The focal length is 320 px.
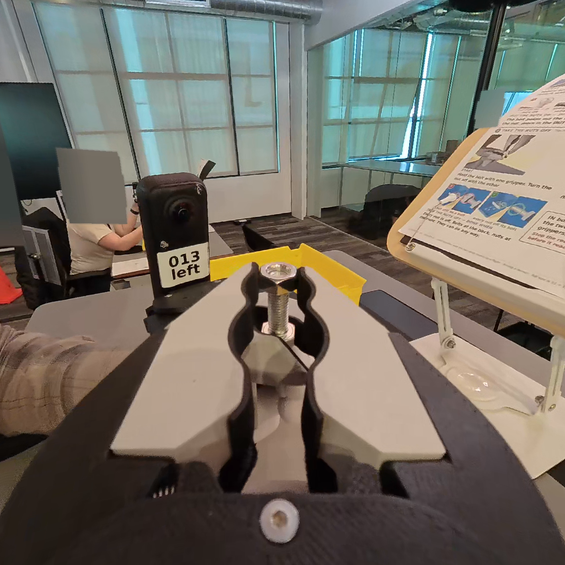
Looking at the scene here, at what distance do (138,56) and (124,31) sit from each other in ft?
0.870

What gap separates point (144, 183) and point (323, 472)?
29.8 cm

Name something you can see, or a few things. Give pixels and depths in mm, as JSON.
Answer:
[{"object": "nut", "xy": [276, 274], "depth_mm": 142}, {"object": "instruction sheet", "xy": [542, 215], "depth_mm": 338}, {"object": "bolt", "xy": [278, 311], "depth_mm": 150}]

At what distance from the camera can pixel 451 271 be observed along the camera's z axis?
356mm

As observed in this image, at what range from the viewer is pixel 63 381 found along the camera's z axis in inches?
12.53

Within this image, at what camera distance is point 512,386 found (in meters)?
0.413

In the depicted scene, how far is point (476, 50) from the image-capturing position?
525.1 centimetres

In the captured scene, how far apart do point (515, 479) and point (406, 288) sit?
0.684 metres

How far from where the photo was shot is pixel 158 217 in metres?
0.214

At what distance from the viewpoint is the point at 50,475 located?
0.056 m

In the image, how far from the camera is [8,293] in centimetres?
307.7

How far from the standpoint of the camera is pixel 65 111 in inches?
165.63

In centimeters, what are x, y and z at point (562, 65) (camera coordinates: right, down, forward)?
(289.0, -221.6, 349.0)

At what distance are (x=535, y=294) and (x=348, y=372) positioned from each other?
0.286 m

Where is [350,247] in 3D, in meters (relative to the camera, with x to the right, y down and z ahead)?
(0.900, -0.441, 4.296)
